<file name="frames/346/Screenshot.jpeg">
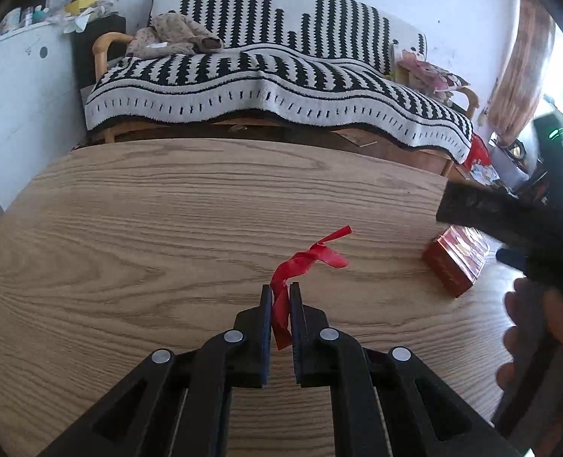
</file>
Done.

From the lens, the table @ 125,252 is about 149 mm away.
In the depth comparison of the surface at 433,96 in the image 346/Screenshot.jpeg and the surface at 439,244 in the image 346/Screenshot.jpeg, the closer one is the surface at 439,244 in the image 346/Screenshot.jpeg.
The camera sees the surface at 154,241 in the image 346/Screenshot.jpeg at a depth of 161 mm.
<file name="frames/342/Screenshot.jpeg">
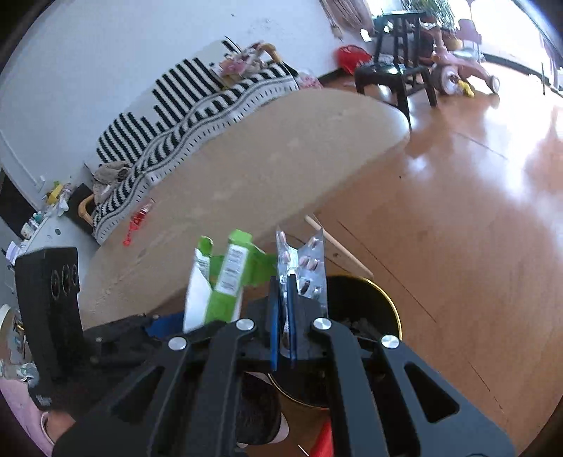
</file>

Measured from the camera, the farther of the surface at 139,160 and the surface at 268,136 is the surface at 139,160.
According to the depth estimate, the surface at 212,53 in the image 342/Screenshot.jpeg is 1222 mm from the camera.
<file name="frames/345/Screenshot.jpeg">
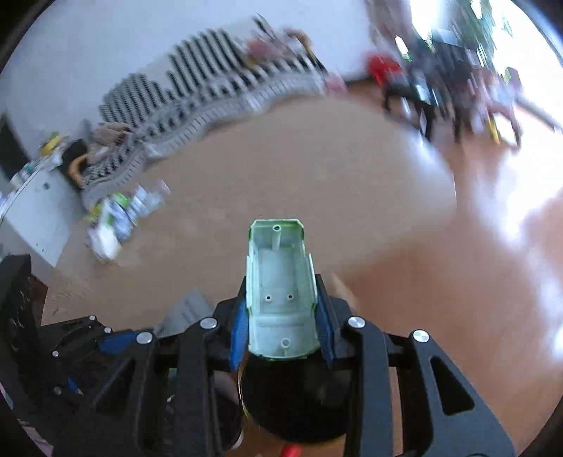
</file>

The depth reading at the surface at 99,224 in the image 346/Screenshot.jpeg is 161 mm.
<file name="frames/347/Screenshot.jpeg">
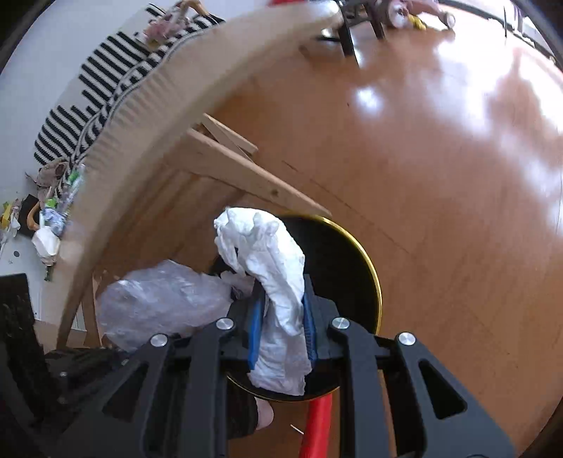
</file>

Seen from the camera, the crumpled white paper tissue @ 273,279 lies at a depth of 110 mm.
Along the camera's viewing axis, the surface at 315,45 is 909 mm out.
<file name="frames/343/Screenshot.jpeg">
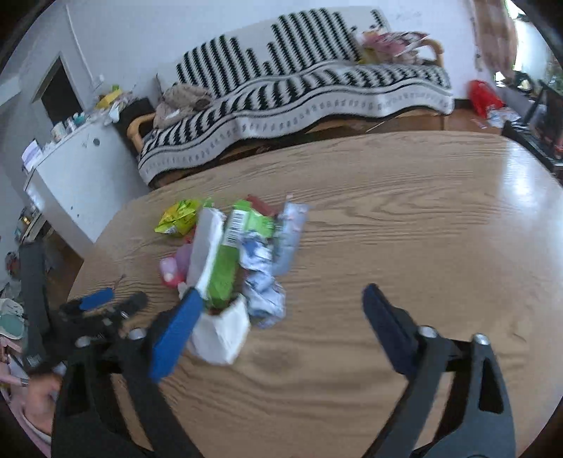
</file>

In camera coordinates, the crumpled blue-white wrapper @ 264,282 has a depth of 200 mm.
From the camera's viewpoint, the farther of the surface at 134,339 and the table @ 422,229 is the table @ 422,229.
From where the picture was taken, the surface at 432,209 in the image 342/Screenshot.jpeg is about 632 mm away.
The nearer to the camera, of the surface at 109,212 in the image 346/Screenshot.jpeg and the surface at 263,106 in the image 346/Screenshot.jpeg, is the surface at 109,212 in the image 346/Screenshot.jpeg.
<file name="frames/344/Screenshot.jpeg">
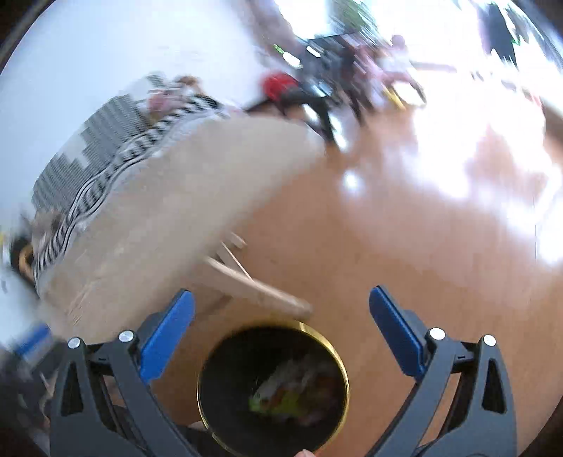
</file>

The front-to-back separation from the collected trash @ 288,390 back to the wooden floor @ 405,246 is 245 mm.
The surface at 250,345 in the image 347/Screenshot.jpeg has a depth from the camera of 69 mm.
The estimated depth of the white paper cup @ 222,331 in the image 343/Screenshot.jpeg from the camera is 147 mm.
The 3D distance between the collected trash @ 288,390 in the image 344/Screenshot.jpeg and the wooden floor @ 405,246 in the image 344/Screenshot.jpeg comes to 539 mm.
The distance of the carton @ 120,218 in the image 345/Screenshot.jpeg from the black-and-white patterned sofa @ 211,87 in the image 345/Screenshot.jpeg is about 998 mm.
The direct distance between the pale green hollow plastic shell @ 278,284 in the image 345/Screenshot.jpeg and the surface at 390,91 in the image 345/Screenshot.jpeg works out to 1365 mm.
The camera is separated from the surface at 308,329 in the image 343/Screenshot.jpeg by 183 mm.
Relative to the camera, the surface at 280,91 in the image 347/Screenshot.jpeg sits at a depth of 841 mm.
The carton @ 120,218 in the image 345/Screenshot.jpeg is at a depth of 363 mm.
